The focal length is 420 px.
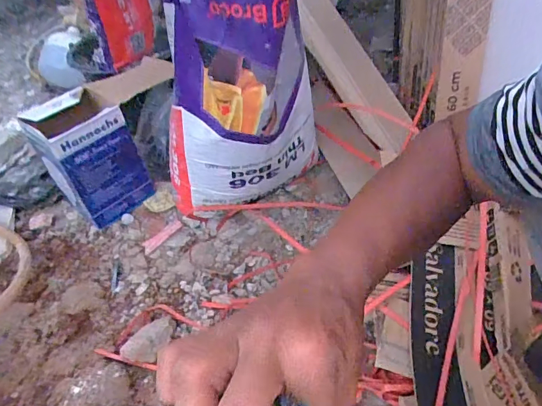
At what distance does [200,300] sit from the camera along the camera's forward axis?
736 mm

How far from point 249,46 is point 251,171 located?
0.753ft

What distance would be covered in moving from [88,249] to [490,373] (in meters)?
0.738

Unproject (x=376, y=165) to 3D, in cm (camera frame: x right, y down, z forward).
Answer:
(19.5, -7.0, 77.4)

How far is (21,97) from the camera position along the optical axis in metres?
1.288

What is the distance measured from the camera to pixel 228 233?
0.829 m

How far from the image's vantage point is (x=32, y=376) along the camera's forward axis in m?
0.656

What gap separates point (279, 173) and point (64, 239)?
46.7cm

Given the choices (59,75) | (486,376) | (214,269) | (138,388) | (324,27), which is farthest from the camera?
(59,75)

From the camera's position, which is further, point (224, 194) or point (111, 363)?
point (224, 194)

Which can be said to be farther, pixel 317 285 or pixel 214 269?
pixel 214 269

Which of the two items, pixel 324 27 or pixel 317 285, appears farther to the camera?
pixel 324 27

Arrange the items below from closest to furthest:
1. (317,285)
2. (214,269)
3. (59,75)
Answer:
(317,285)
(214,269)
(59,75)

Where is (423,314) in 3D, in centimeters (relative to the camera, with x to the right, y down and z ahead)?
(21.5, 15.7, 58.7)

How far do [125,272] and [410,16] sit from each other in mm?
826

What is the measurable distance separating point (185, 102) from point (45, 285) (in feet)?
1.435

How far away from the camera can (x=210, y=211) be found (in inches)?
32.22

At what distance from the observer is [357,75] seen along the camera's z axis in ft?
3.298

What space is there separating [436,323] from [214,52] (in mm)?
488

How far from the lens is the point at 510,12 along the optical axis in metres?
0.717

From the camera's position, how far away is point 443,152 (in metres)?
0.360

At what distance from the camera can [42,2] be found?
1.614 meters

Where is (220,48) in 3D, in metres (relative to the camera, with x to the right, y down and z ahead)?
(-0.069, -0.213, 0.578)
